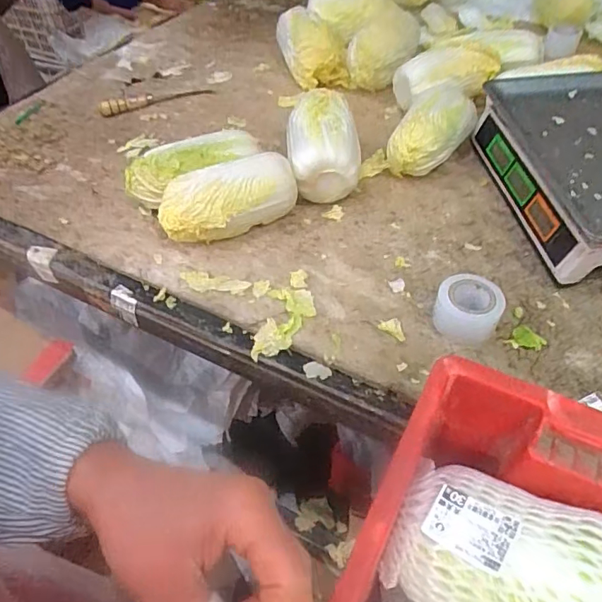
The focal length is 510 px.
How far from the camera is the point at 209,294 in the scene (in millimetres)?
608

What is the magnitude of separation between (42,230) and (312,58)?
52.9 cm

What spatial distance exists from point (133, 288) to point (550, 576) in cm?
52.2

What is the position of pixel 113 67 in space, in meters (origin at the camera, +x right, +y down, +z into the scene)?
(-0.374, -0.466, 1.009)

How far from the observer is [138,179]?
0.67 metres

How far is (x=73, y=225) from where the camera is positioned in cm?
69.7

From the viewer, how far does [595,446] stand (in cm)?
37.6

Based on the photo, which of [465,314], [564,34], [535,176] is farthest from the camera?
[564,34]

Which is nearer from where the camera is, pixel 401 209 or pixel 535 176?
pixel 535 176

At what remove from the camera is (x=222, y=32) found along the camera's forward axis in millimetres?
1105

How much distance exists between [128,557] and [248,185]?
1.549 ft

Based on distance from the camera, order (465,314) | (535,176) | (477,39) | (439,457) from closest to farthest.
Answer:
(439,457)
(465,314)
(535,176)
(477,39)

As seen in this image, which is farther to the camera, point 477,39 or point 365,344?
point 477,39

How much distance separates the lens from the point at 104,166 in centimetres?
79.0

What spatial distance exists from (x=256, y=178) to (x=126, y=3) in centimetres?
94.6

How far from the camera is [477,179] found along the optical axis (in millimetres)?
741

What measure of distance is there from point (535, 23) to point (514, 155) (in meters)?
0.60

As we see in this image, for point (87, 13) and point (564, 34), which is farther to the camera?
point (87, 13)

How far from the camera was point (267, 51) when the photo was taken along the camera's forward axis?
3.373 feet

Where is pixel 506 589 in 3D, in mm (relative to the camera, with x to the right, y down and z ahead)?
(135, 189, 330)

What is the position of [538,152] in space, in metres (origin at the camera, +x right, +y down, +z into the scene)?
(0.306, -0.191, 0.651)

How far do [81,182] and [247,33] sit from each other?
547mm

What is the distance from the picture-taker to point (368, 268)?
2.069 feet
